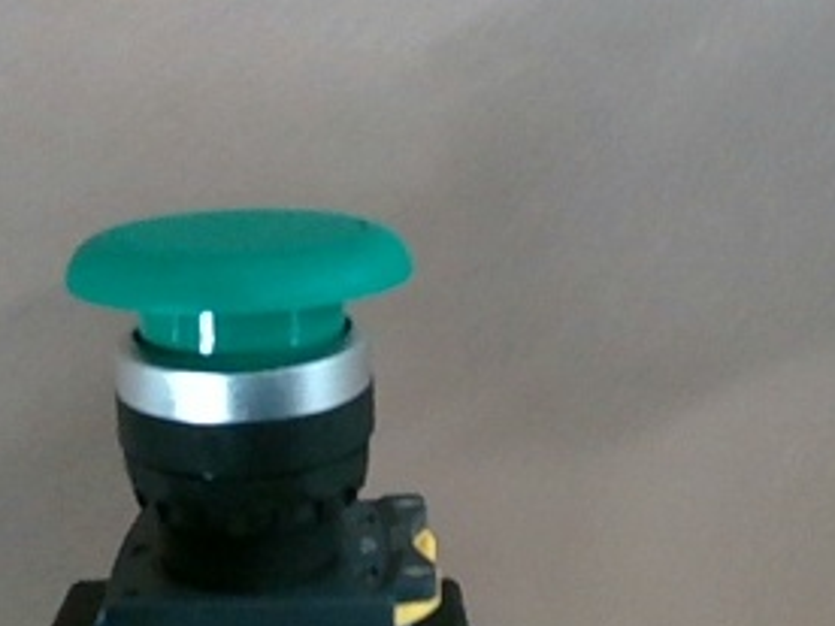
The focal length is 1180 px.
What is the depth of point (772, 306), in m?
0.22
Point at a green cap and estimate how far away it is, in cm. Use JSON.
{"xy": [228, 285], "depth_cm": 12.6}
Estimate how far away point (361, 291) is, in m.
0.13
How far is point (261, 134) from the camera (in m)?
0.21
